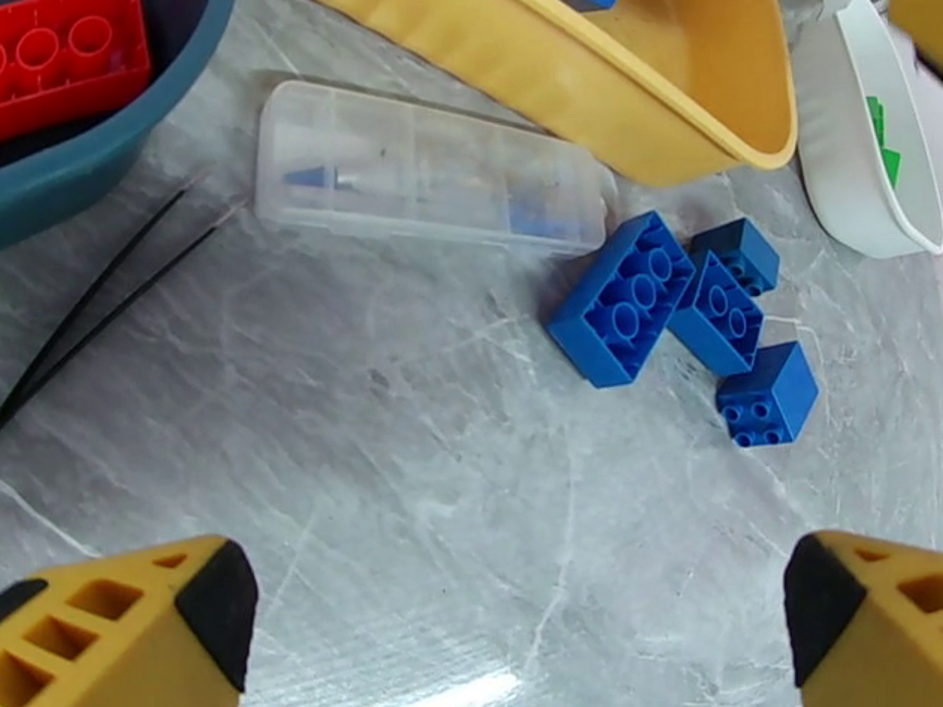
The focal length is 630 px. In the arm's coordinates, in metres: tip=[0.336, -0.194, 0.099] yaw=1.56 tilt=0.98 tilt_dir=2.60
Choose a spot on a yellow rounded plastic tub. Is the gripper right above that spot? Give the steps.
Yellow rounded plastic tub: pixel (437, 9)
Spot straight below the gripper: (332, 523)
Gap right in the image ~ 0.005 m
Gap up in the image ~ 0.152 m
Image right, in the arm's axes = (cos(yaw), sin(yaw)) = (cos(1.56), sin(1.56)) = (0.011, 1.000)
Image up, in the arm's axes = (-sin(yaw), cos(yaw)) = (-1.000, 0.011)
Move = gap right * image right + gap up * image up = 0.005 * (0.011, 1.000) + 0.152 * (-1.000, 0.011) = (-0.152, 0.007) m
Goal = tip + move = (0.336, -0.194) + (-0.152, 0.007) = (0.184, -0.187) m
Length of the move = sqrt((-0.152)**2 + 0.007**2) = 0.152 m
Lined up (within 0.02 m)? 0.152 >= 0.02, so no
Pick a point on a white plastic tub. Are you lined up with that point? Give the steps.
White plastic tub: pixel (857, 172)
Spot straight below the gripper: (332, 523)
Gap right in the image ~ 0.288 m
Gap up in the image ~ 0.183 m
Image right, in the arm's axes = (cos(yaw), sin(yaw)) = (cos(1.56), sin(1.56)) = (0.011, 1.000)
Image up, in the arm's axes = (-sin(yaw), cos(yaw)) = (-1.000, 0.011)
Move = gap right * image right + gap up * image up = 0.288 * (0.011, 1.000) + 0.183 * (-1.000, 0.011) = (-0.180, 0.290) m
Goal = tip + move = (0.336, -0.194) + (-0.180, 0.290) = (0.156, 0.096) m
Length of the move = sqrt((-0.180)**2 + 0.290**2) = 0.341 m
Lined up (within 0.02 m)? 0.341 >= 0.02, so no
